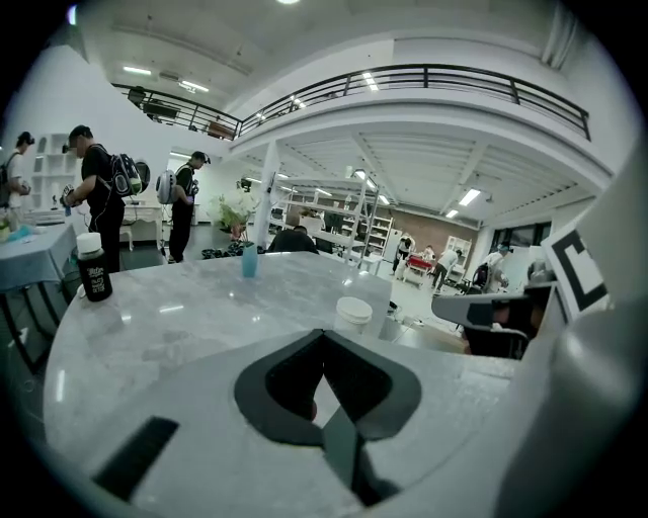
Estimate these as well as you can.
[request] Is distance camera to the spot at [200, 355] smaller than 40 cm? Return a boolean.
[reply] True
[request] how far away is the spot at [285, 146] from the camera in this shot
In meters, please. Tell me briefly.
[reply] The range from the camera to the spot at [285, 146] is 3.021 m.
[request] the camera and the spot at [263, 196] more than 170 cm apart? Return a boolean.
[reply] True
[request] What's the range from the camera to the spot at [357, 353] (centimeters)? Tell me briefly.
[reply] In this image, the depth of the spot at [357, 353] is roughly 7.1 cm.
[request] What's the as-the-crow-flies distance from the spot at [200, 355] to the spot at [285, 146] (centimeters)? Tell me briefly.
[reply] Measured point to point, the spot at [200, 355] and the spot at [285, 146] are 394.6 cm apart.
